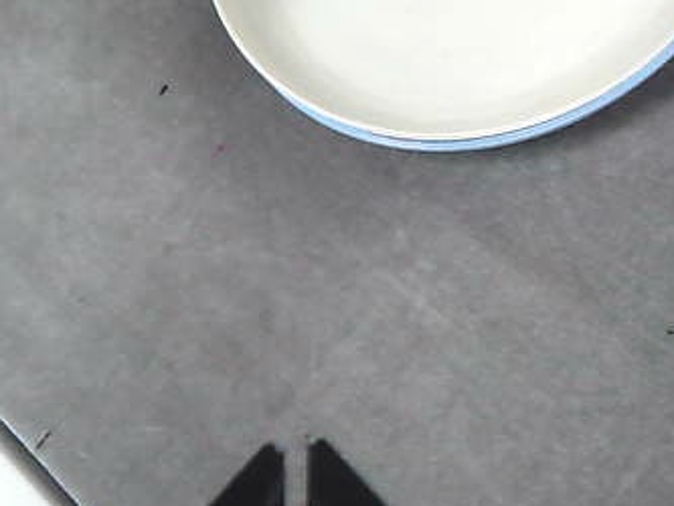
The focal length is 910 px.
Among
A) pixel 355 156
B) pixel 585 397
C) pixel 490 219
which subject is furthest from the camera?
pixel 355 156

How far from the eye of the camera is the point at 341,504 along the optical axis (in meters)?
0.101

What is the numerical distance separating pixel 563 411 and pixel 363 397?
70 millimetres

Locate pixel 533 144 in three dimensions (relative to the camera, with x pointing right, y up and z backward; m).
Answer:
(0.072, 0.040, -0.339)

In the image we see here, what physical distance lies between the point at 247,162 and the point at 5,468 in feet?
0.526

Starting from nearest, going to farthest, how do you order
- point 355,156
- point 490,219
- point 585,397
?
point 585,397
point 490,219
point 355,156

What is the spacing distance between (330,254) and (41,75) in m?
0.174

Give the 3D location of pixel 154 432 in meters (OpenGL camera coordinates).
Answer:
(-0.071, -0.070, -0.355)

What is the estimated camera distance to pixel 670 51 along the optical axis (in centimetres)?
31.0

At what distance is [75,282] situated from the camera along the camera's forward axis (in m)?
0.386

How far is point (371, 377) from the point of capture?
13.18 inches

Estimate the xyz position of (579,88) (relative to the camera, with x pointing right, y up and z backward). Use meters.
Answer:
(0.085, 0.058, -0.327)

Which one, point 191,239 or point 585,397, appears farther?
point 191,239

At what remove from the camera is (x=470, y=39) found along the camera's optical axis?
351 millimetres

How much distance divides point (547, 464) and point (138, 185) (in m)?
0.202

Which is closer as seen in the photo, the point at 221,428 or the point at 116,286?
the point at 221,428

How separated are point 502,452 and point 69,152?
0.229m

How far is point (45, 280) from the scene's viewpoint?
0.390 m

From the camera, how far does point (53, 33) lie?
42.8cm

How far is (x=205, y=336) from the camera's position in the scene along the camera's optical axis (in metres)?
0.360

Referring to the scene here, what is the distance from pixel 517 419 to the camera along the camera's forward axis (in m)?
0.315

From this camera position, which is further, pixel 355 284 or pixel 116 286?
pixel 116 286

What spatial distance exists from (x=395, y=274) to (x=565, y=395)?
0.075m
